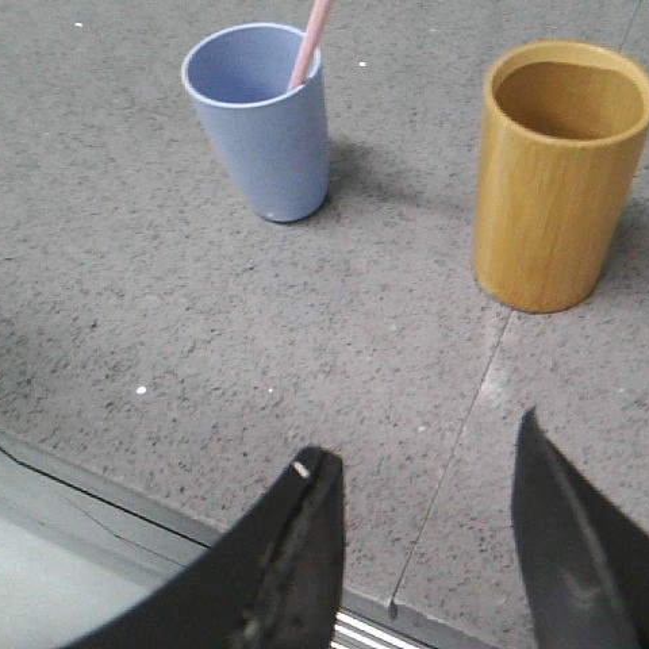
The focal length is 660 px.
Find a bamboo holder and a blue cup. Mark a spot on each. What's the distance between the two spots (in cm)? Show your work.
Bamboo holder: at (568, 107), depth ≈ 36.2 cm
Blue cup: at (264, 129), depth ≈ 37.2 cm
Gap across the image ≈ 16.7 cm
Depth gap = 37.2 − 36.2 = 1.0 cm
Distance = √(gap across the image² + depth gap²) = √(16.7² + 1.0²) = 16.7 cm
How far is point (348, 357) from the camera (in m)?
0.390
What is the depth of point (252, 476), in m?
0.350
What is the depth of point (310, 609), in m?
0.091
